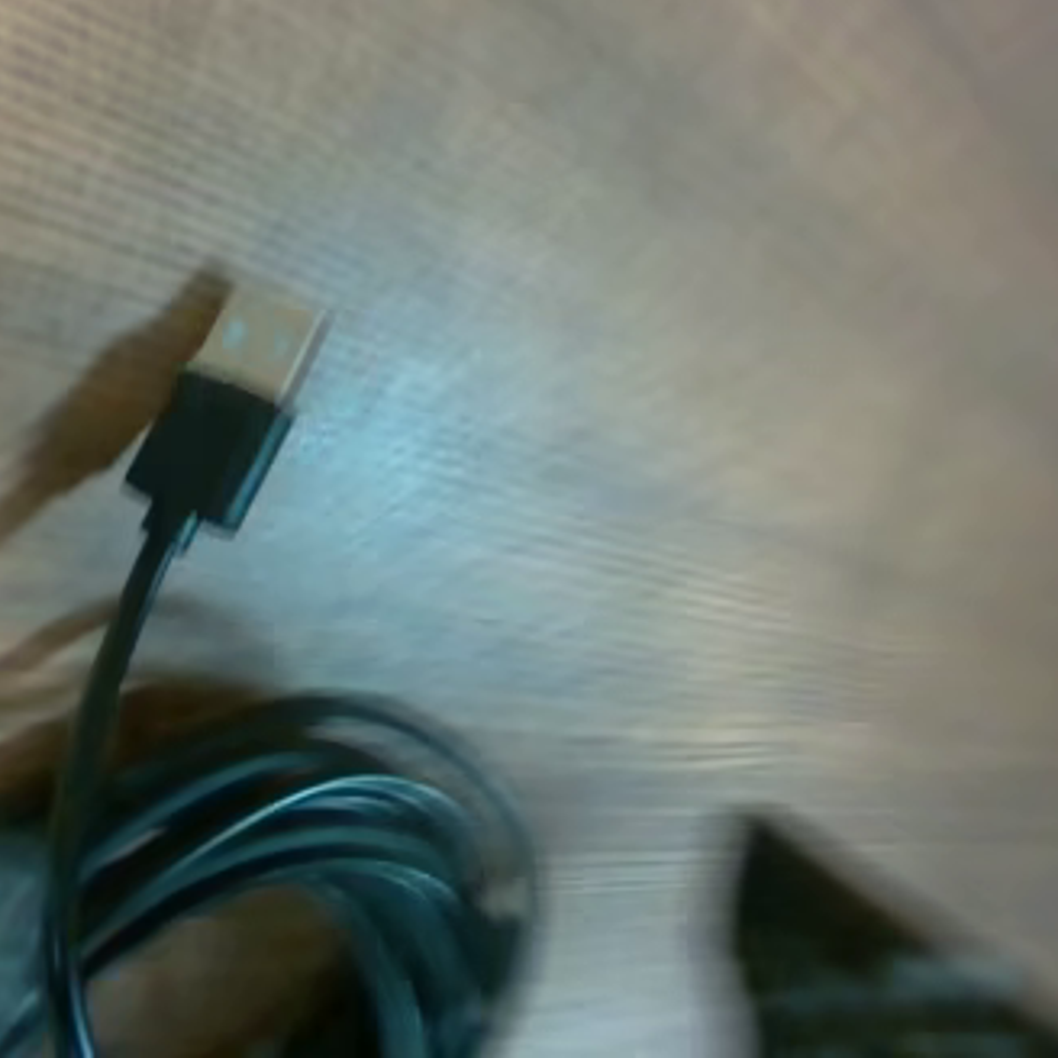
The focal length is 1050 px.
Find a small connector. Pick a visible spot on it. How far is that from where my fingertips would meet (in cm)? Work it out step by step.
Where the fingertips would meet: pixel (369, 851), depth ≈ 9.5 cm
Small connector: pixel (217, 433), depth ≈ 12.3 cm
Ahead = object depth - fingertip depth = 12.3 - 9.5 = 2.8 cm
Right of the fingertips ≈ -1.8 cm
Down from the fingertips ≈ -3.9 cm
Total distance = √(ahead² + right² + down²) = √(2.8² + (-1.8)² + (-3.9)²) = 5.1 cm
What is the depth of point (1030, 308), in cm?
27.9
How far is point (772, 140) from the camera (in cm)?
19.0
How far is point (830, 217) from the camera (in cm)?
20.9
